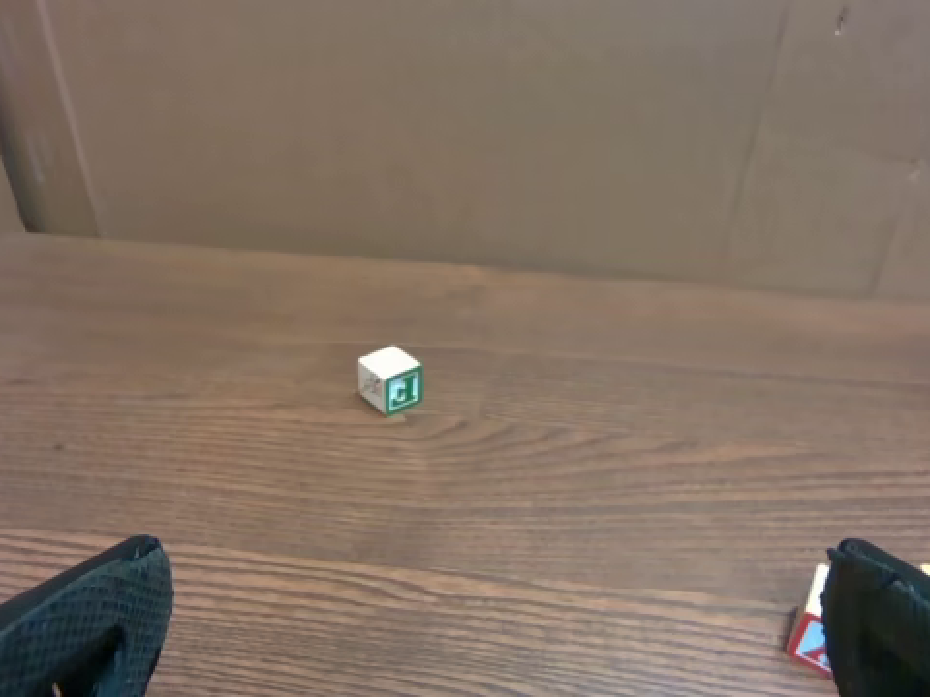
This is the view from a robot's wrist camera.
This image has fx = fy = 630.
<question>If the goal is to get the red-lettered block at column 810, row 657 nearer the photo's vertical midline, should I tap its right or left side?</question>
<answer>Right</answer>
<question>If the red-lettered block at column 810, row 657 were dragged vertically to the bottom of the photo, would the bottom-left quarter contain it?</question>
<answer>No</answer>
